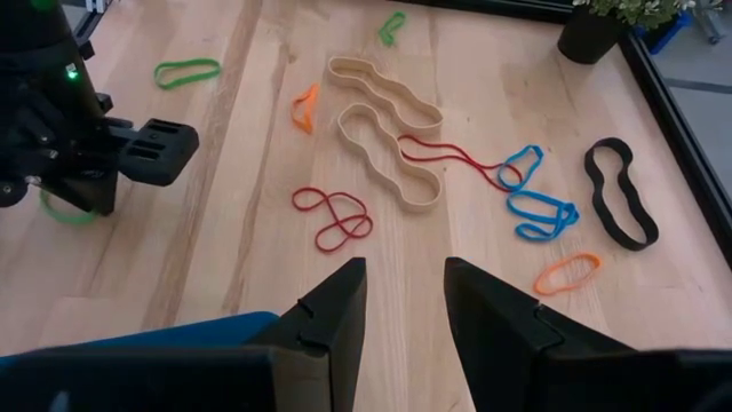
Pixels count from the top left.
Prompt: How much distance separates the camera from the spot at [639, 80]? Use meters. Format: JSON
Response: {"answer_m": 0.522}

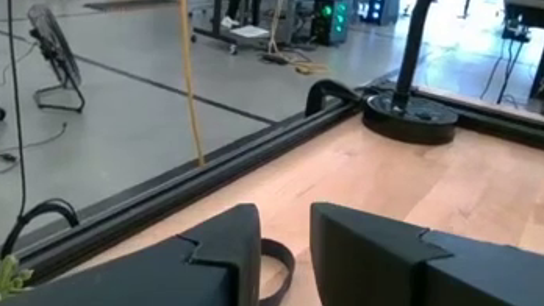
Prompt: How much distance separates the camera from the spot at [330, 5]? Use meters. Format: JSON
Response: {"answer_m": 4.679}

